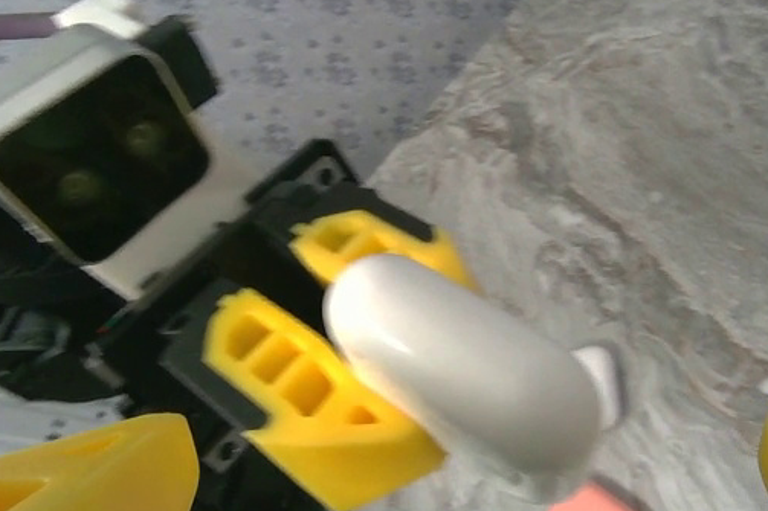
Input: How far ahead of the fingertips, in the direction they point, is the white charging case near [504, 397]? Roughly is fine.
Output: 0.01 meters
